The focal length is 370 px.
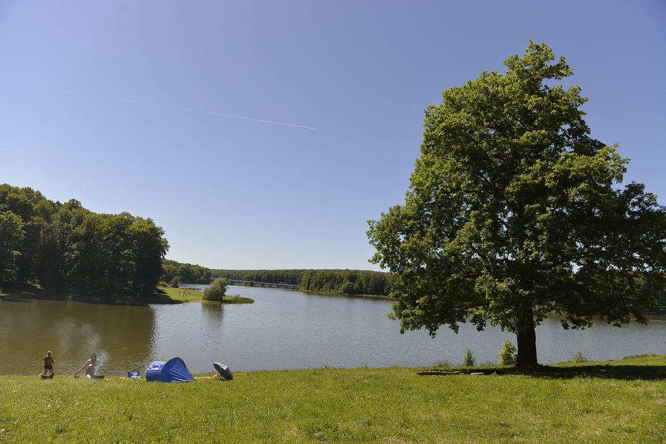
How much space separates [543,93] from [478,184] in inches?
208

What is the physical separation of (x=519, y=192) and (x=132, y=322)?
4838cm

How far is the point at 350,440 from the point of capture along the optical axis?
8.73 m

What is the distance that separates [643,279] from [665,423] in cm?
914

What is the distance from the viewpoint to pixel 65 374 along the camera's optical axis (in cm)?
2316

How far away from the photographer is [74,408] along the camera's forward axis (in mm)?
9984

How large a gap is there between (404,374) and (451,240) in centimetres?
678

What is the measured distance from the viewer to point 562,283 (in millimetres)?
15531

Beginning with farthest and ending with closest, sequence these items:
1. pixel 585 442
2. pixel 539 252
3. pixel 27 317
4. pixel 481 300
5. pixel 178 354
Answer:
pixel 27 317
pixel 178 354
pixel 481 300
pixel 539 252
pixel 585 442

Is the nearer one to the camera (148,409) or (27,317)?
(148,409)

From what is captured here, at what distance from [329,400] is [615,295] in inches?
517

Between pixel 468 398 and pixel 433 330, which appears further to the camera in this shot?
pixel 433 330

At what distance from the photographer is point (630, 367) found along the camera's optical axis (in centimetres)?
1745

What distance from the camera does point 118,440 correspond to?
26.6ft

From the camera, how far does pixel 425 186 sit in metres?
19.3

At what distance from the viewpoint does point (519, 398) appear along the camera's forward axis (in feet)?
38.1

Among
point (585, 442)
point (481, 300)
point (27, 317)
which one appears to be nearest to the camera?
point (585, 442)

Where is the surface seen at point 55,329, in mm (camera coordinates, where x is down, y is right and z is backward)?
(11005, -28268, -37875)

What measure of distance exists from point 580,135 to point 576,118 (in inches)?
39.0

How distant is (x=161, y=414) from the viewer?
10062 millimetres

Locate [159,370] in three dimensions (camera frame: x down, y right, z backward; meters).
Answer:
(6.87, -8.02, -17.20)

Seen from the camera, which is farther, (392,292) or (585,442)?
(392,292)

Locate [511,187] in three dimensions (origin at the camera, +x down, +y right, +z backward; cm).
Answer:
(-150, 769, -1605)
